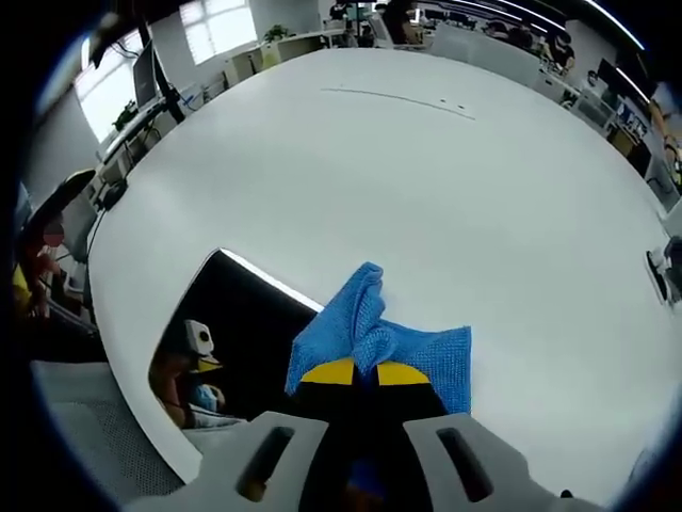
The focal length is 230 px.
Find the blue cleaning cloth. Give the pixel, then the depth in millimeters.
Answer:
(378, 333), 100 millimeters

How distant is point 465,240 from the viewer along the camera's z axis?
0.17 metres

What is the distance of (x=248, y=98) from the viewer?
0.41 meters

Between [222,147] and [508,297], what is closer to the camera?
[508,297]

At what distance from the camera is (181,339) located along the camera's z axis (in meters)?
0.14

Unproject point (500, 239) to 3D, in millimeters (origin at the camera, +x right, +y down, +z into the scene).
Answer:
(129, -16, 164)

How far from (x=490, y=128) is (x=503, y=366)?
1.101 ft

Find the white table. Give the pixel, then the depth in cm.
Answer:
(426, 181), 20.1 cm

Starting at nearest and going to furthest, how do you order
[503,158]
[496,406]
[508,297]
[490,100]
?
[496,406] → [508,297] → [503,158] → [490,100]

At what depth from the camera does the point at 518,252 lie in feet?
0.51

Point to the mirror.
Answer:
(229, 320)

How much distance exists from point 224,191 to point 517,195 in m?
0.33

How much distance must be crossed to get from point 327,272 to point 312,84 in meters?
0.47

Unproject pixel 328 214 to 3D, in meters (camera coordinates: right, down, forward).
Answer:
(-0.020, -0.037, 0.188)

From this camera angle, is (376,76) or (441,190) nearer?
(441,190)

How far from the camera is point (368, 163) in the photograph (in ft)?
0.72

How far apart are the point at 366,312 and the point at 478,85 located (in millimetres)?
650

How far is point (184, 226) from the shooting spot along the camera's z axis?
20.3cm

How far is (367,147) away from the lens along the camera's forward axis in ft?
0.77

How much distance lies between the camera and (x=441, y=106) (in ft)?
0.97
